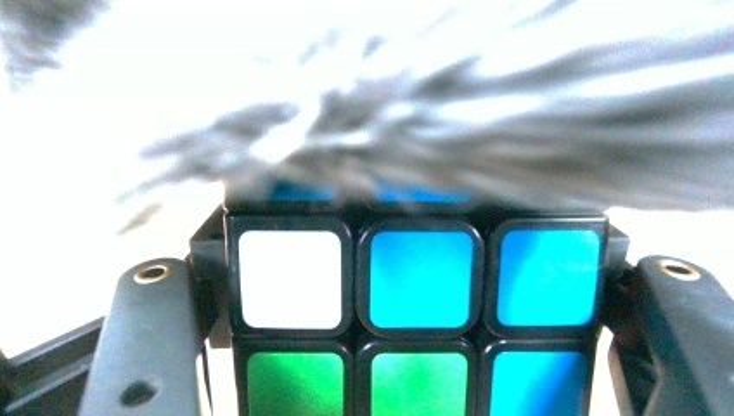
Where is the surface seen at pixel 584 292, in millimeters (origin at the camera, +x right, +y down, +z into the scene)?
(40, 15, 68)

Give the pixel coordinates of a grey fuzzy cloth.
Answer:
(485, 148)

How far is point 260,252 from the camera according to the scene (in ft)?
0.228

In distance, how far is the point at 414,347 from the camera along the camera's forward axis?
70mm

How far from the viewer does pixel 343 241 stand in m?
0.070

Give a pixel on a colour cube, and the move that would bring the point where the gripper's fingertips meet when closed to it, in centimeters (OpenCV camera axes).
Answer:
[419, 319], offset (0.0, 1.9, -4.2)

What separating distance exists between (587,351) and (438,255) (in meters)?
0.034

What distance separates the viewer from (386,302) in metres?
0.070

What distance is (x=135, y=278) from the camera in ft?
0.227

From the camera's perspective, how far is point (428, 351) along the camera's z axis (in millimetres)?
70

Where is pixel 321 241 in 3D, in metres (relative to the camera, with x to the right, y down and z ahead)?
(-0.009, 0.006, 0.070)

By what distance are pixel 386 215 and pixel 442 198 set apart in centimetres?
1.1

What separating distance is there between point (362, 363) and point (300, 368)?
12 millimetres

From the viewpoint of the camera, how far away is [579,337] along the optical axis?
0.069 meters

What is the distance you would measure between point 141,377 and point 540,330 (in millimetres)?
65

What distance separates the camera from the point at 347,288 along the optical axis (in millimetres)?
70
